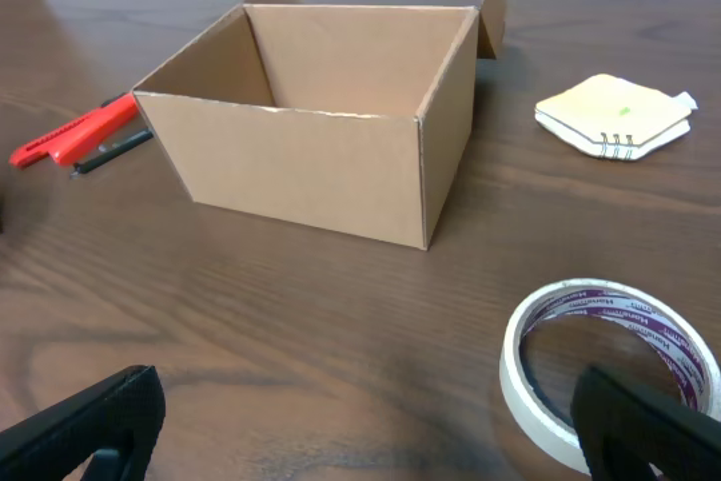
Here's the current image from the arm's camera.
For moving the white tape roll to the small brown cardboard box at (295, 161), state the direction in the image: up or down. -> Up.
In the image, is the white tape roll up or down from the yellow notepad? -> Down.
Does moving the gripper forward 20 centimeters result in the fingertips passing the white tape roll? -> Yes.
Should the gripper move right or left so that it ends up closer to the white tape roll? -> Right.
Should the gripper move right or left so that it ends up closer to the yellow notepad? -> Right.
